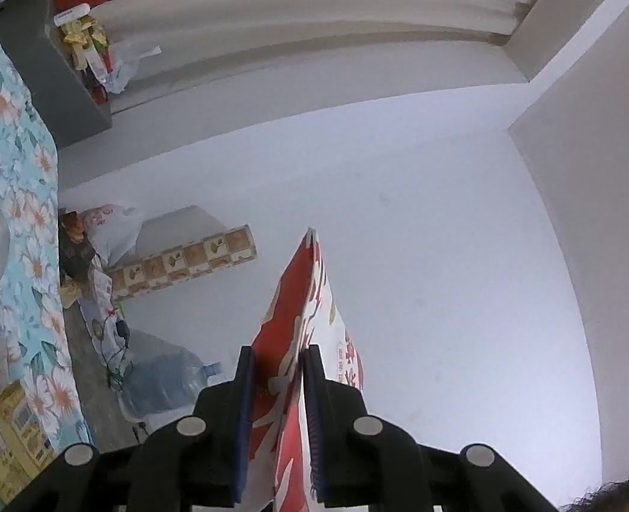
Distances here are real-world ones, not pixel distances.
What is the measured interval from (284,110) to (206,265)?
76.0 centimetres

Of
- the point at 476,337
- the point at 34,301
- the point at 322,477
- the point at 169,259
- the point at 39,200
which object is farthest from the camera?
the point at 476,337

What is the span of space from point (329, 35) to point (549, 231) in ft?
5.99

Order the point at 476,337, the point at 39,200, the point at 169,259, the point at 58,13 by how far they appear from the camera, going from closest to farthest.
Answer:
the point at 39,200 → the point at 58,13 → the point at 169,259 → the point at 476,337

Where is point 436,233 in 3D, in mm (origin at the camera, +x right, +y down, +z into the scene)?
(664, -125, 1934)

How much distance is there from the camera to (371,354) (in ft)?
5.79

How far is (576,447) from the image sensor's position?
1.89 meters

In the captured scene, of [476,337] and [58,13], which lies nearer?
[58,13]

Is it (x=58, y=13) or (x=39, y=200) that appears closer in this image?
(x=39, y=200)

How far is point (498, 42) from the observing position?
169.5cm

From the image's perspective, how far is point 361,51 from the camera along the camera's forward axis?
147.8 centimetres

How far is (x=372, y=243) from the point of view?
186.4 centimetres

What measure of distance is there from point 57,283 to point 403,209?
5.799 feet

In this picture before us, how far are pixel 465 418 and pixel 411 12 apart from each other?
2.06 meters

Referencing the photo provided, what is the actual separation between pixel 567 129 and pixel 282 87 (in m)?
1.76

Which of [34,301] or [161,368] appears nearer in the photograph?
[34,301]

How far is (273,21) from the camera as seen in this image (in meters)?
1.25

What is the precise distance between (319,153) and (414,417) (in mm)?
1410

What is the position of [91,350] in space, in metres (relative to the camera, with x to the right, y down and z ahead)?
(-0.842, 0.356, 1.182)

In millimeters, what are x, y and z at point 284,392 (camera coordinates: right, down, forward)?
(-9, 43, 111)

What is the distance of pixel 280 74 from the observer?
1.40 m

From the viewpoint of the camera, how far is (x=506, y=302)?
1.94m

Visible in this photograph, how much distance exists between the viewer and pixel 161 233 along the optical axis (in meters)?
1.71
